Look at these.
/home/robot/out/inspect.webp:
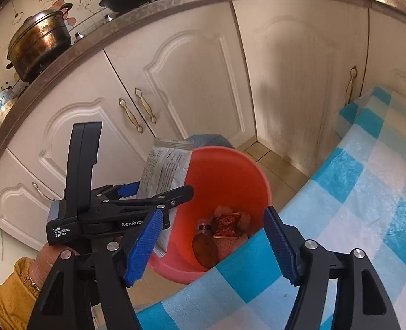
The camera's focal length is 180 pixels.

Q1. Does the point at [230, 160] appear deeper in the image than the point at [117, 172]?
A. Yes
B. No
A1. B

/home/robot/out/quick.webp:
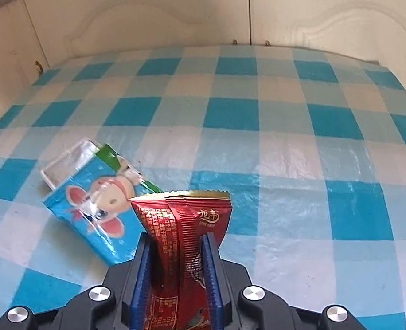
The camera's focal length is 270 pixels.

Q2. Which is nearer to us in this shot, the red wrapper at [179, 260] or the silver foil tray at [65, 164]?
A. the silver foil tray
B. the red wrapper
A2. B

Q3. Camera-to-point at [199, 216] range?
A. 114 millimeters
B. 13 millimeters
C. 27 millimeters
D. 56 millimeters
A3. A

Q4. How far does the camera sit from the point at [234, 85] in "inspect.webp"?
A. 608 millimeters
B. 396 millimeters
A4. A

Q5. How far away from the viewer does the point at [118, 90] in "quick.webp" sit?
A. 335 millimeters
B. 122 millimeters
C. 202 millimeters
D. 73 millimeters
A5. A

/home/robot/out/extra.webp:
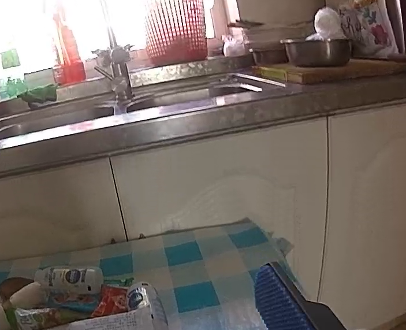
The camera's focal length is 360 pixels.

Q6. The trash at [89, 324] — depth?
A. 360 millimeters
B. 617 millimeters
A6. A

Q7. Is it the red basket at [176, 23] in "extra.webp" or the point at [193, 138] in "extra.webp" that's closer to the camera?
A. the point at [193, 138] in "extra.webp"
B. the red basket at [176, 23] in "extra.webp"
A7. A

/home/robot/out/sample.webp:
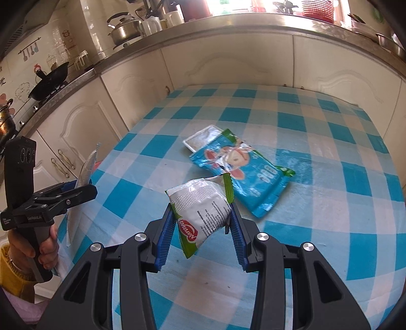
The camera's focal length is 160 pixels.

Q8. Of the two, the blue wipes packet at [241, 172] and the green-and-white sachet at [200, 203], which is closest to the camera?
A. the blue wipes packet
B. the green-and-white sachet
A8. B

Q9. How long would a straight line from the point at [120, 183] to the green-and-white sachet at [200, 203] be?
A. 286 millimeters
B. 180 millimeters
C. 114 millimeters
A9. B

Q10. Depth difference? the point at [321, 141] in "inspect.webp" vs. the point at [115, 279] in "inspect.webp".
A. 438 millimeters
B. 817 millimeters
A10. A

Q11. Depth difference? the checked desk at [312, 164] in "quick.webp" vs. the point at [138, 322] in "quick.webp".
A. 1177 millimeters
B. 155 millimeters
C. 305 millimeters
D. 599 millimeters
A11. B

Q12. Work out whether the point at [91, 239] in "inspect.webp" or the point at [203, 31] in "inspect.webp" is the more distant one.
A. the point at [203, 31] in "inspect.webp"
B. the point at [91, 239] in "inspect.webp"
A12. A

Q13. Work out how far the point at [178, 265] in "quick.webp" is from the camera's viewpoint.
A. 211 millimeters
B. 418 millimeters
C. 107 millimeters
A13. C

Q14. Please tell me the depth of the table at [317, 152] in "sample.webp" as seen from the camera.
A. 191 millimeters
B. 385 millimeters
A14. A

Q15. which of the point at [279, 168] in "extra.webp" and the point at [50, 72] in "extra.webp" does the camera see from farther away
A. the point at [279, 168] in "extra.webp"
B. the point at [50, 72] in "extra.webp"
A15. B

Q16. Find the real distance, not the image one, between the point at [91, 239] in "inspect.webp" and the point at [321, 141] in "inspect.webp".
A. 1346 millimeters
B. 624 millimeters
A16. B

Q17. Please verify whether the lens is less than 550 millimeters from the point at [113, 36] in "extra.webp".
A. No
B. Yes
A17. A

